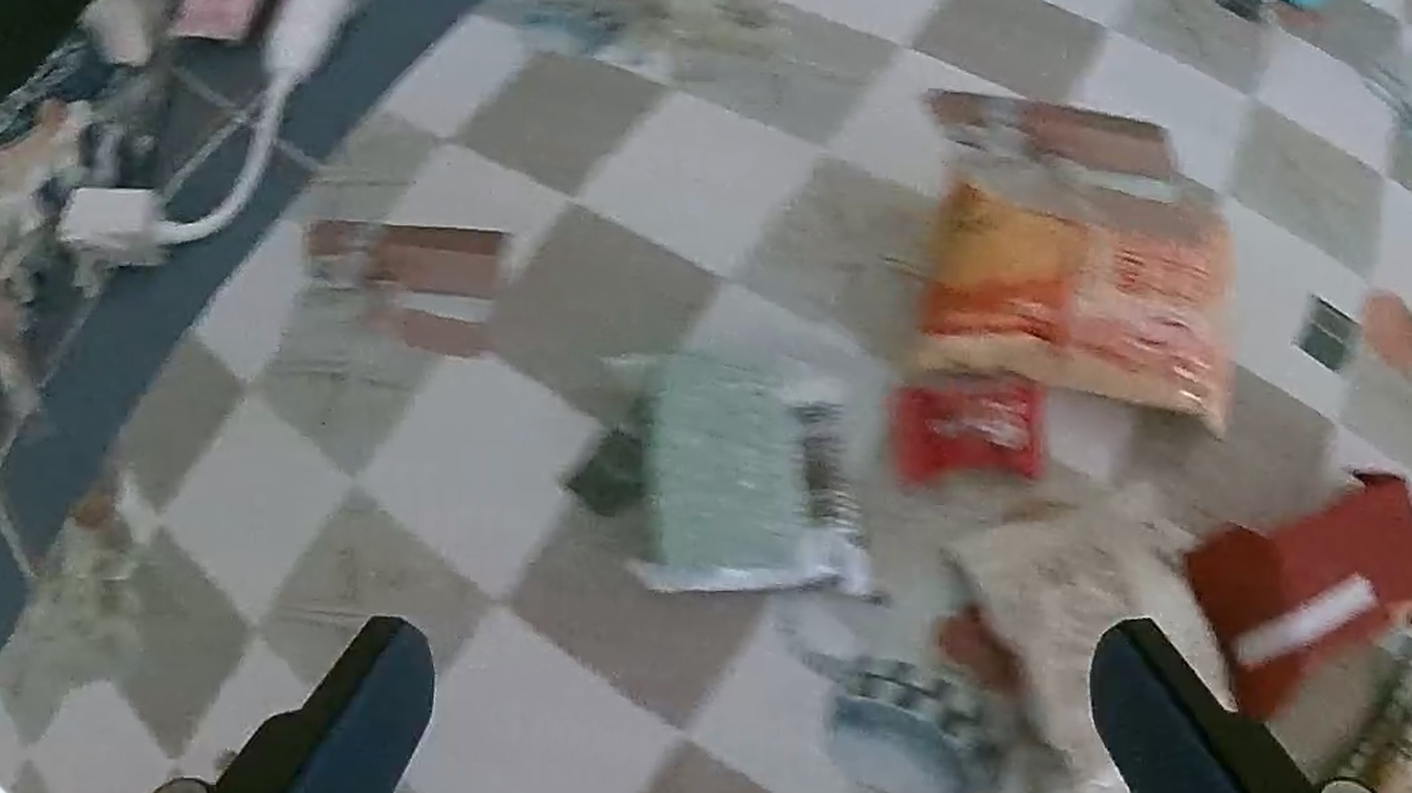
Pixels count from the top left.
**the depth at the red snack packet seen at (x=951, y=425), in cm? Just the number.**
22.9

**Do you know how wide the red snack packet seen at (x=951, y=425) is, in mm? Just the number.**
26

